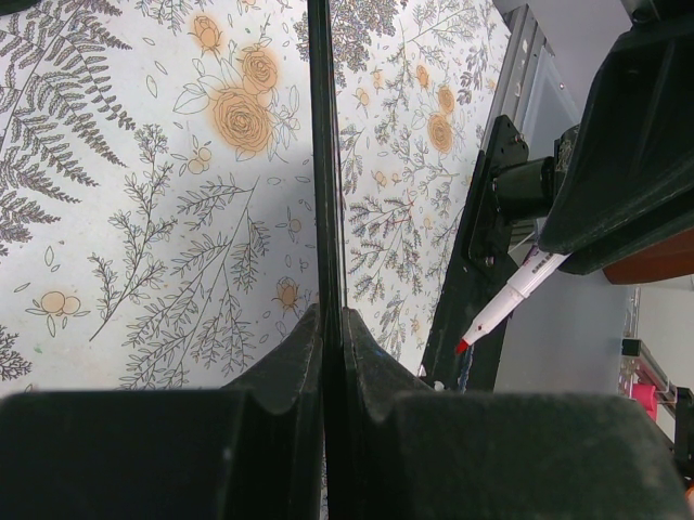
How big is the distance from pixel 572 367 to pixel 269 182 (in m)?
0.517

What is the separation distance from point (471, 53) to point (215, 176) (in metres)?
0.357

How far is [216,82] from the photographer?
26.5 centimetres

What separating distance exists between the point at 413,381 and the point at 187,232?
19.5 cm

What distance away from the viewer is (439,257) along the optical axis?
402 mm

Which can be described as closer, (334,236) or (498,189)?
(334,236)

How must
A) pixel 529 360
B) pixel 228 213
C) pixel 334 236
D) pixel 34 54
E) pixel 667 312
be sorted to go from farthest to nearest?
1. pixel 667 312
2. pixel 529 360
3. pixel 228 213
4. pixel 34 54
5. pixel 334 236

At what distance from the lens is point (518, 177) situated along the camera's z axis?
43.9 cm

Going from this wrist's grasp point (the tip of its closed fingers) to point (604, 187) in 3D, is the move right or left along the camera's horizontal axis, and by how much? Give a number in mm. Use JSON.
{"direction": "right", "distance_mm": 95}

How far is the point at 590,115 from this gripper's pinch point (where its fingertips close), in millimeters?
123

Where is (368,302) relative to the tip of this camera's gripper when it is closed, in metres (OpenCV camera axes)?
(0.025, 0.012, 0.187)

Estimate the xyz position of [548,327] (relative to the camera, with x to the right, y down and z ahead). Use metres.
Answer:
(0.271, 0.082, 0.545)

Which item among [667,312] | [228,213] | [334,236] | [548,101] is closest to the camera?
[334,236]

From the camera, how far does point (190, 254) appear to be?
246mm

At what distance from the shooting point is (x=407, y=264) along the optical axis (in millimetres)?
370

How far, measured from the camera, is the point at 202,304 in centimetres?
24.8

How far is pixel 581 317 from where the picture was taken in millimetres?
622

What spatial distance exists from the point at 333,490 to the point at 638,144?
14.8 cm

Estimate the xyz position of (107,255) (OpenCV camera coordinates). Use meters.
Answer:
(-0.119, -0.005, 0.218)

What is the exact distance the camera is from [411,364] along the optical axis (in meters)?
0.364

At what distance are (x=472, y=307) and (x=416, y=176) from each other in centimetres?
14.6

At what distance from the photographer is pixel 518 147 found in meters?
0.512

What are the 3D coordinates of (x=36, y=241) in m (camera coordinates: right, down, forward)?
(-0.142, -0.011, 0.198)

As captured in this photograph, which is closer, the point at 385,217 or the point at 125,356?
the point at 125,356

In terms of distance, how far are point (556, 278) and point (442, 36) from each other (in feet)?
1.136

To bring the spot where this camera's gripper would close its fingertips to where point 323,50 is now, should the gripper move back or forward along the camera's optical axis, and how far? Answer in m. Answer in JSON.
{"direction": "back", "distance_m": 0.036}

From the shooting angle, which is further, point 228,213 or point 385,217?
point 385,217
